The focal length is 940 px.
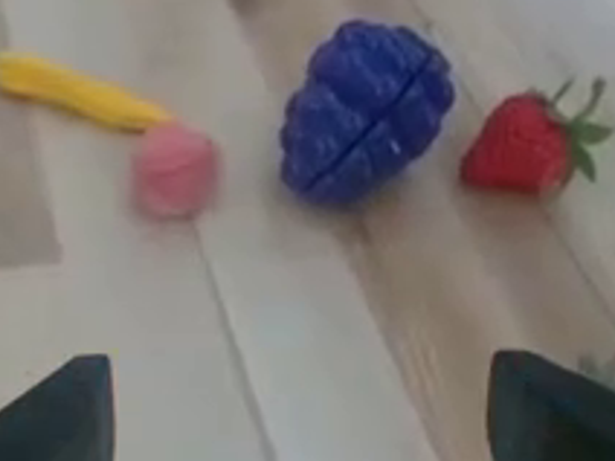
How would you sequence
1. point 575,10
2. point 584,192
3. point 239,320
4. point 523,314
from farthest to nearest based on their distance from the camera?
1. point 575,10
2. point 584,192
3. point 523,314
4. point 239,320

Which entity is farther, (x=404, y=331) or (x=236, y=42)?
(x=236, y=42)

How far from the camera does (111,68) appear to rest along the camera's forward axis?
0.339 meters

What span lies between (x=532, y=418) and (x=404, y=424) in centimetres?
17.7

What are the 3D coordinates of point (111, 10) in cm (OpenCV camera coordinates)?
(-7.6, -8.5, 35.9)

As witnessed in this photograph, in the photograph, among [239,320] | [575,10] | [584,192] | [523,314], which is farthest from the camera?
[575,10]

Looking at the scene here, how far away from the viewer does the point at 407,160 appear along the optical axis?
0.309m

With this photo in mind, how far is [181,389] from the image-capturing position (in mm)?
262

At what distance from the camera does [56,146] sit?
31.0 cm

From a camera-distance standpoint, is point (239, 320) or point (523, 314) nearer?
point (239, 320)

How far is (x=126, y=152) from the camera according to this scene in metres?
0.314

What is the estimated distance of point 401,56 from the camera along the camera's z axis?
300 millimetres

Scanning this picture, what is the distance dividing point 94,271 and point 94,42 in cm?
10.6

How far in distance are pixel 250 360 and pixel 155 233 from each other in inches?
2.10

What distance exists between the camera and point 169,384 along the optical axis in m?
0.262

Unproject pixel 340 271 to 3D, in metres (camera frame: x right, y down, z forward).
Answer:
(0.010, 0.013, 0.300)

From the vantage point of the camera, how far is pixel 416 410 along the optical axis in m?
0.274

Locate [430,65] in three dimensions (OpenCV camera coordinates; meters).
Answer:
(0.038, -0.052, 0.303)

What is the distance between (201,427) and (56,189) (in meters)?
0.094

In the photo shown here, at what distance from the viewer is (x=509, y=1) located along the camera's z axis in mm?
412

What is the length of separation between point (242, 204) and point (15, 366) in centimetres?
9.2

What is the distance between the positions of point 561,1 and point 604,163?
0.097 metres

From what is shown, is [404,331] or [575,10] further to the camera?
[575,10]
